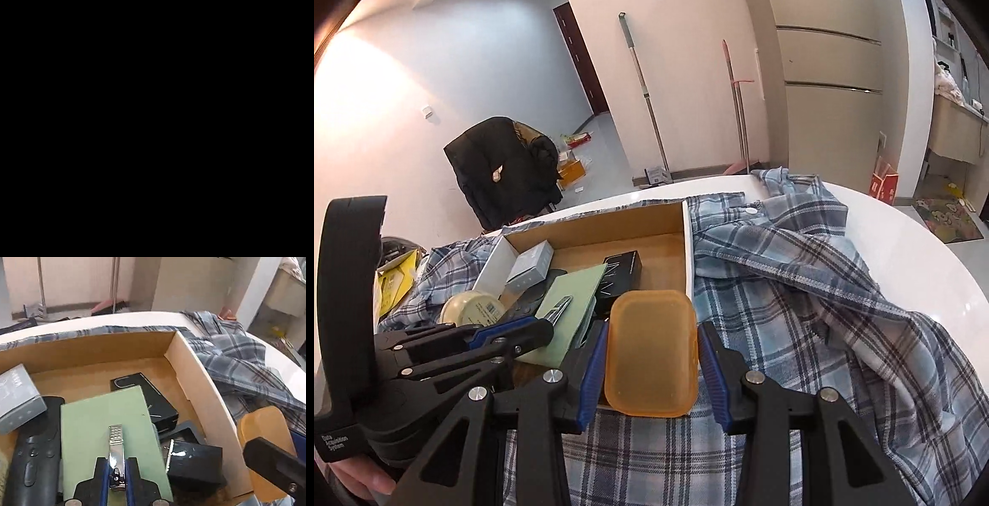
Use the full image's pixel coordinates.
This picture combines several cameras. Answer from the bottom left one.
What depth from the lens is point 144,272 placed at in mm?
1254

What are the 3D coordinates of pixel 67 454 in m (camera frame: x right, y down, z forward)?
(-0.060, 0.052, 0.134)

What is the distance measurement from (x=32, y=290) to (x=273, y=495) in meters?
1.676

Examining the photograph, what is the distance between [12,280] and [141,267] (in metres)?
0.919

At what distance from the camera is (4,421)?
13.1 cm

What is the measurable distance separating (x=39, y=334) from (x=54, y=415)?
153 mm

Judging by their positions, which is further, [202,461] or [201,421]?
[201,421]

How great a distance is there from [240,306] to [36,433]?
1729 mm

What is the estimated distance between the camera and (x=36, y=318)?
1404 mm

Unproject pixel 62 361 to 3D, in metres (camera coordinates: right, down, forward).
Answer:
(-0.093, -0.022, 0.206)

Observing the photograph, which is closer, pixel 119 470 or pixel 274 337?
pixel 119 470

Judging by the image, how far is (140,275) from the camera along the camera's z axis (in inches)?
52.36

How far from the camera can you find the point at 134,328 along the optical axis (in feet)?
0.987

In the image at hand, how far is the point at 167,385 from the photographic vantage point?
0.769ft

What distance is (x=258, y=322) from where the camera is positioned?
2291 millimetres

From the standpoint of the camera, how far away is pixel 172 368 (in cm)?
25.1

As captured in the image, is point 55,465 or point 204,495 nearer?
point 55,465
